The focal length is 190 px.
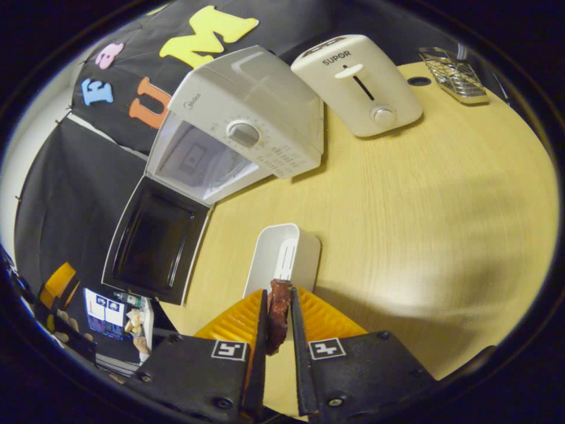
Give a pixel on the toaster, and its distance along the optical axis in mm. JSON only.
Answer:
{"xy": [360, 86], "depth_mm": 162}

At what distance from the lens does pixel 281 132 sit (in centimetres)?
21.6

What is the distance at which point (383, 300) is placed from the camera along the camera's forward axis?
0.465ft

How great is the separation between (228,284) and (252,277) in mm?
147

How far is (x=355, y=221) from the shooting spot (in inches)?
8.38

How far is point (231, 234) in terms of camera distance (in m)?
0.395

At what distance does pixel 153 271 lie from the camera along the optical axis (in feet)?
1.274

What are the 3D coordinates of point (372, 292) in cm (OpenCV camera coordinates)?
(9.2, 9.0, 15.5)

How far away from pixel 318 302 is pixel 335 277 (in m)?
0.087

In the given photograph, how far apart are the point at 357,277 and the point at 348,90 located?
25.0 centimetres

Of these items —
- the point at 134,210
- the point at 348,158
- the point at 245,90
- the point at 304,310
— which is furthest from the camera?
the point at 134,210

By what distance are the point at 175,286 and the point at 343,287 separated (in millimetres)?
449

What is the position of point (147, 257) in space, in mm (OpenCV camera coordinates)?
(-356, 134, 385)

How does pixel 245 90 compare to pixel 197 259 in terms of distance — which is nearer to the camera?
pixel 245 90

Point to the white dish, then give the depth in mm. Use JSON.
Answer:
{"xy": [281, 253], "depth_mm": 237}

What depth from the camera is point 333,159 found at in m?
0.289

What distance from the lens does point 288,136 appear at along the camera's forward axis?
0.223 m

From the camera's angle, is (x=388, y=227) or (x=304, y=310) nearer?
(x=304, y=310)

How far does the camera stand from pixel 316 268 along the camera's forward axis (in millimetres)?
198

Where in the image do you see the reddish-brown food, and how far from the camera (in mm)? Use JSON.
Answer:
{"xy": [278, 311], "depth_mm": 109}
